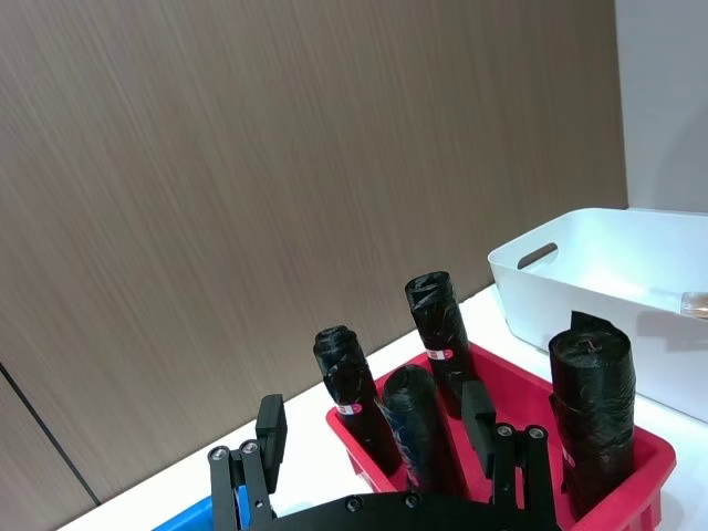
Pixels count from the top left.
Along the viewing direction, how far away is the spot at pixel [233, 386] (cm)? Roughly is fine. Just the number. 57
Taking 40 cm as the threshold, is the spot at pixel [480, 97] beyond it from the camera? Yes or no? yes
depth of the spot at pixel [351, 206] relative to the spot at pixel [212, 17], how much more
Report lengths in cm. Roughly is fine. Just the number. 12
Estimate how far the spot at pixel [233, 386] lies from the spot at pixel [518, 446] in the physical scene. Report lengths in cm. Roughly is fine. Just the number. 48
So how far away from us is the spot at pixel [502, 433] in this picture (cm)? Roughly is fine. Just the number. 15
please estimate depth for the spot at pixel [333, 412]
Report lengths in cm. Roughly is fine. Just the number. 44
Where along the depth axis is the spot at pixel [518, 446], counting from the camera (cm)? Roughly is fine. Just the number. 15
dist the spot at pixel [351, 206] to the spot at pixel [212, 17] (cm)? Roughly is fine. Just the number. 27
